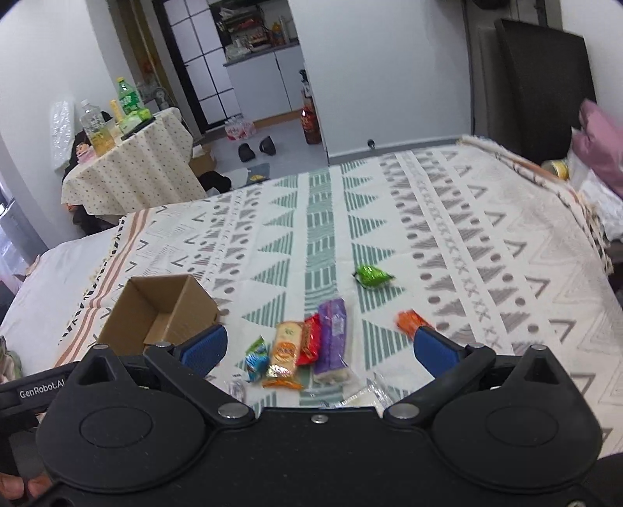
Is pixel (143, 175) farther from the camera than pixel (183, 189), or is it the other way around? pixel (183, 189)
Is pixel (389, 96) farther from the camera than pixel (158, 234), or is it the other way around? pixel (389, 96)
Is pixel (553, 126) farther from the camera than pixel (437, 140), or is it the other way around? pixel (437, 140)
